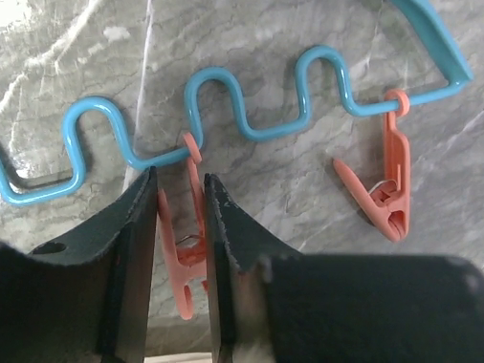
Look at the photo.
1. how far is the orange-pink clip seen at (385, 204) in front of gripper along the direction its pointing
about 11 millimeters
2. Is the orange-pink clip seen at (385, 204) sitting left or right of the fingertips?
right
